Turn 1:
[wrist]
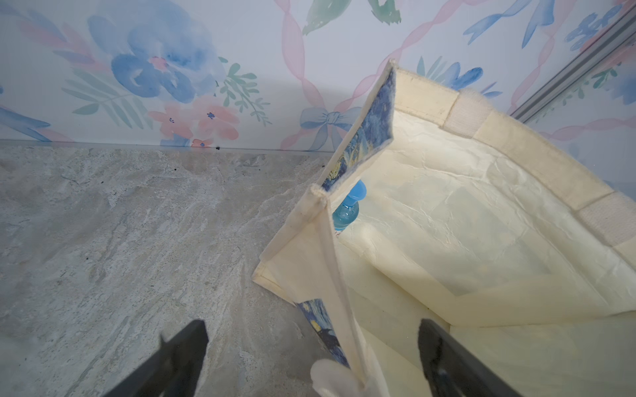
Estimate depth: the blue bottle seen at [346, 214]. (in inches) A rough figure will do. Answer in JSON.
{"estimate_in": 11}
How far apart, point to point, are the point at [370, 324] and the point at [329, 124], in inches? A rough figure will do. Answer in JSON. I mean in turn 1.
{"estimate_in": 15}
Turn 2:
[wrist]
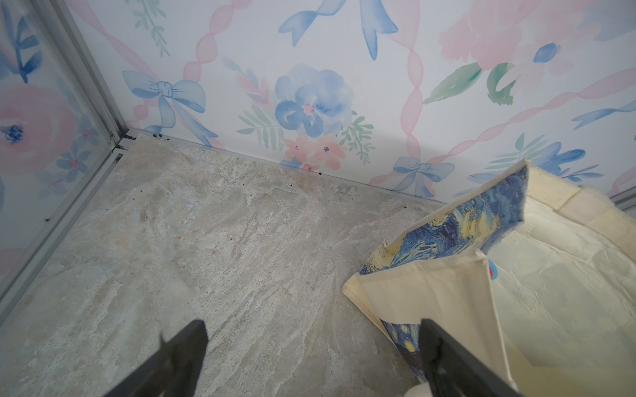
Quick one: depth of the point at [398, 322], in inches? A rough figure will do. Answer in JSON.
{"estimate_in": 11}
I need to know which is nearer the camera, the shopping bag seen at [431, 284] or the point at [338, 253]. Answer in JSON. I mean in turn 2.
{"estimate": "shopping bag seen at [431, 284]"}
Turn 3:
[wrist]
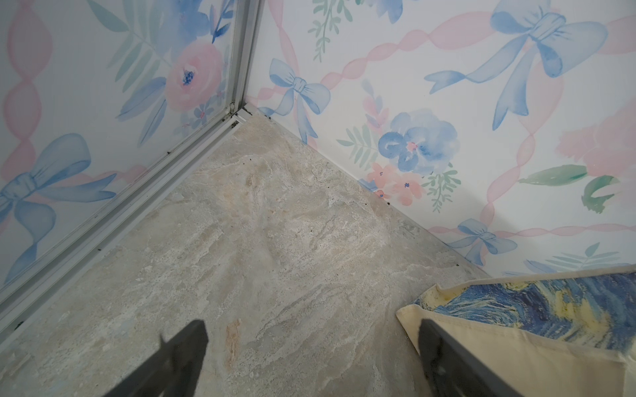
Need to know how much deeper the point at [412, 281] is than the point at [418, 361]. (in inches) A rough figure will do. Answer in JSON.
{"estimate_in": 3}
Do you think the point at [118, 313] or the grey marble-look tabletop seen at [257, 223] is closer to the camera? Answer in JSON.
{"estimate": "point at [118, 313]"}
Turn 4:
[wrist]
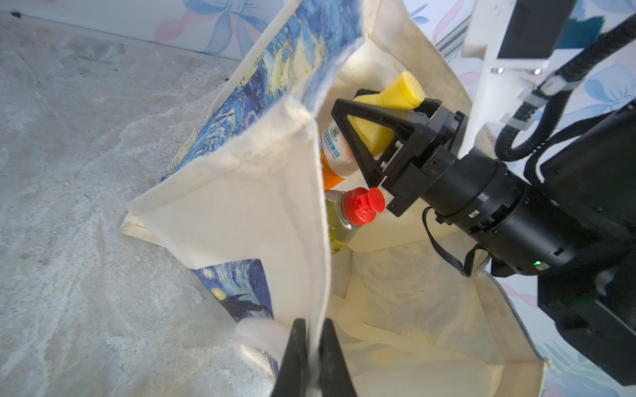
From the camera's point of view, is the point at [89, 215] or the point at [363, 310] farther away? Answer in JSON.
{"estimate": "point at [363, 310]"}
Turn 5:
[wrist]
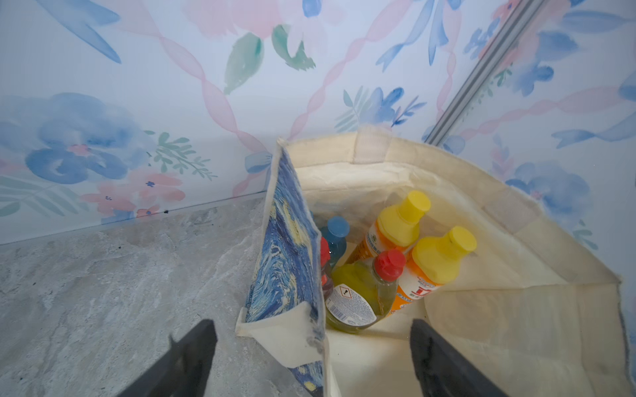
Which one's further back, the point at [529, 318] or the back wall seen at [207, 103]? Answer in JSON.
{"estimate": "back wall seen at [207, 103]"}
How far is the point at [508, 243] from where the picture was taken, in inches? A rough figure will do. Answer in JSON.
{"estimate_in": 9}
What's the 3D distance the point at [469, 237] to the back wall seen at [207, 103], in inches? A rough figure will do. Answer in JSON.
{"estimate_in": 16}
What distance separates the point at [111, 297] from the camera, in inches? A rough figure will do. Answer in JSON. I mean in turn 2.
{"estimate_in": 13}
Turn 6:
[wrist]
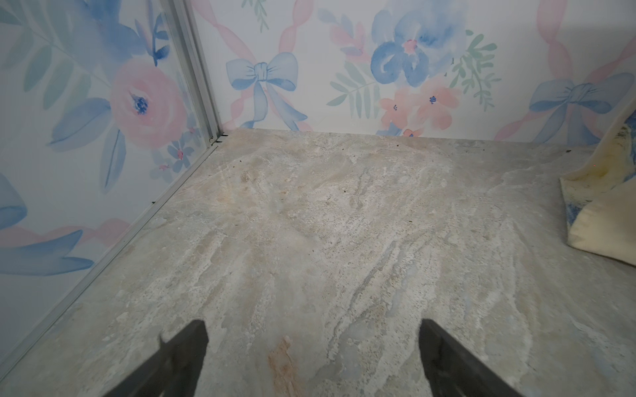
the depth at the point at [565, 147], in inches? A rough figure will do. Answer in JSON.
{"estimate_in": 16}
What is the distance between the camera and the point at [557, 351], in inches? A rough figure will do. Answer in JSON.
{"estimate_in": 7}
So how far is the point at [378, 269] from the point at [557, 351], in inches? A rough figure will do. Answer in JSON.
{"estimate_in": 5}
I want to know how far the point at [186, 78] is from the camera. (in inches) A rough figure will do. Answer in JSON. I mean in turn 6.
{"estimate_in": 16}
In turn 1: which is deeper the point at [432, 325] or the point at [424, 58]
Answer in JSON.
{"estimate": "point at [424, 58]"}
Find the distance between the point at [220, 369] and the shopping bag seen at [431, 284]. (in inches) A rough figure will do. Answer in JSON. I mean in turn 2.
{"estimate_in": 12}
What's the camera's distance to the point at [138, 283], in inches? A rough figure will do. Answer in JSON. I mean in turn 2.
{"estimate_in": 13}
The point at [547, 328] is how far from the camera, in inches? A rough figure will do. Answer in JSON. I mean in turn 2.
{"estimate_in": 13}
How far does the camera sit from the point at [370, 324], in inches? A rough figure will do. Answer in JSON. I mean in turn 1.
{"estimate_in": 14}
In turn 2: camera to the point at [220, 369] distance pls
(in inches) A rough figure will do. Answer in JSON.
{"estimate_in": 12}
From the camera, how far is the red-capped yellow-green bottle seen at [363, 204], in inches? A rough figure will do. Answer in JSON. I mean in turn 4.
{"estimate_in": 7}
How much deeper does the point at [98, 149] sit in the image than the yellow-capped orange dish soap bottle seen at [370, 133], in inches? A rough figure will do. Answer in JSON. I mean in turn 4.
{"estimate_in": 2}
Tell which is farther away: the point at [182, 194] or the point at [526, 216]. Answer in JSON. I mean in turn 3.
{"estimate": "point at [526, 216]"}
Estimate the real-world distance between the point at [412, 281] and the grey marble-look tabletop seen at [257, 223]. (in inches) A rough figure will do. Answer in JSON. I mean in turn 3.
{"estimate_in": 14}
